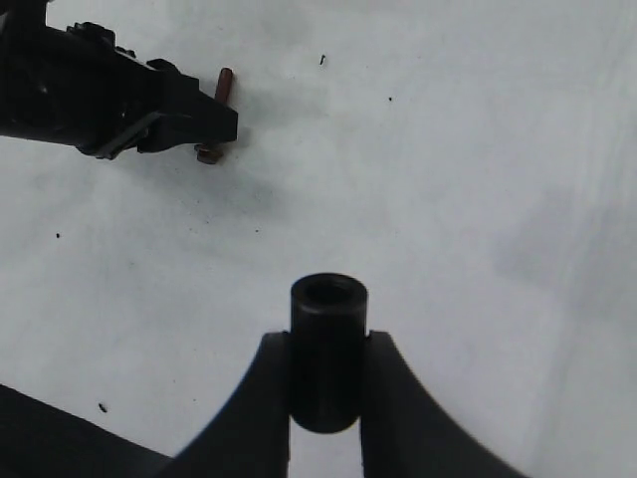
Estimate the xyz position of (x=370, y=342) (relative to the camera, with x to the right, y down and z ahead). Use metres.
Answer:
(0.010, 0.028, 0.111)

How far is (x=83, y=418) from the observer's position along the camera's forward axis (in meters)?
0.352

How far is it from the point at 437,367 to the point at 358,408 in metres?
0.215

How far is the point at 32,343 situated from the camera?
37.3 cm

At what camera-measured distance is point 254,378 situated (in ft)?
0.306

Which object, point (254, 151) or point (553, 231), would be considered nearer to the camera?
point (553, 231)

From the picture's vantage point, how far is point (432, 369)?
0.303 m

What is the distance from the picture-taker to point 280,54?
0.369 meters

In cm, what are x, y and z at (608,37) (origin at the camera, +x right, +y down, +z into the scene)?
(18.1, -11.6, 31.5)

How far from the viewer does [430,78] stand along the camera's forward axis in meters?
0.338

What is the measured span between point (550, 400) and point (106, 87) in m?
0.298

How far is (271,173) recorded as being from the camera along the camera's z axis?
1.158 feet

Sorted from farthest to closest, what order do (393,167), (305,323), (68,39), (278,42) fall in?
(278,42)
(393,167)
(68,39)
(305,323)

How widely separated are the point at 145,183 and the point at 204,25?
13.4cm

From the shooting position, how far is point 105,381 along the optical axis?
1.160ft

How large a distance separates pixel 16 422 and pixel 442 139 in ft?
1.212

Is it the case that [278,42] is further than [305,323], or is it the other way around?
[278,42]
